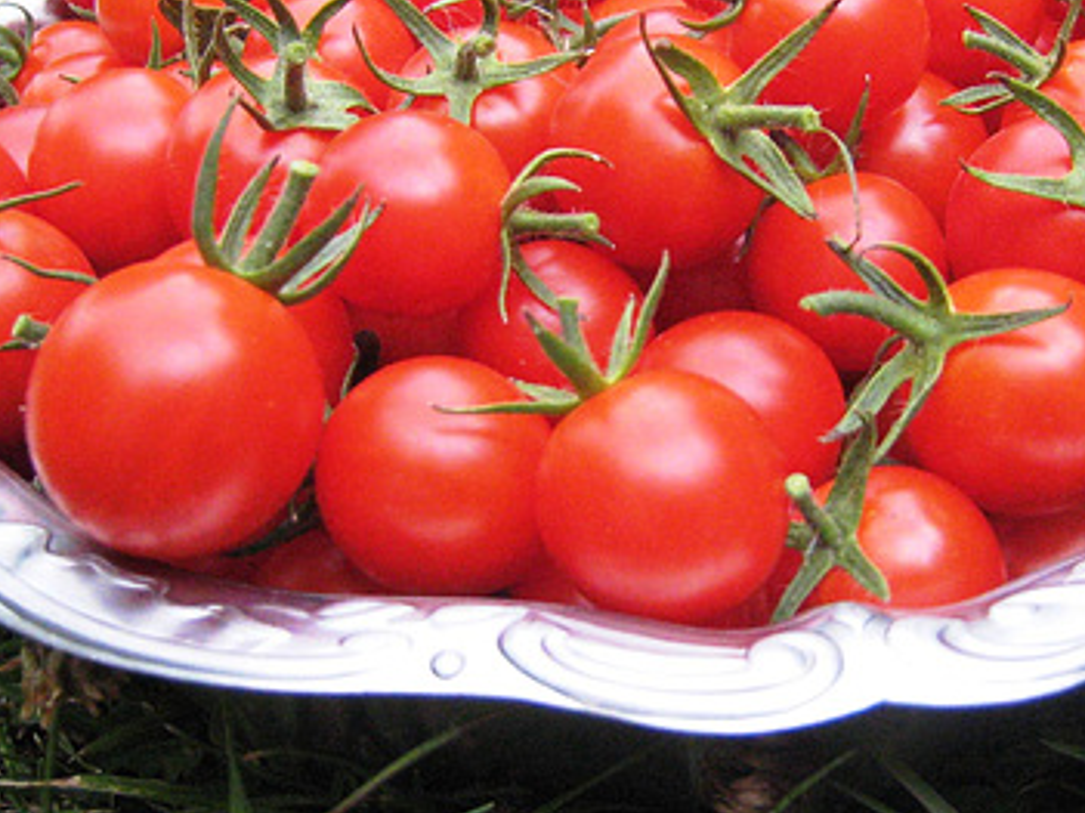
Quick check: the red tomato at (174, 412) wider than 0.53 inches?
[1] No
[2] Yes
[2] Yes

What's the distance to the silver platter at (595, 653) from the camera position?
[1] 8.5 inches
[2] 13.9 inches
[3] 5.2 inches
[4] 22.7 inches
[1] 8.5 inches

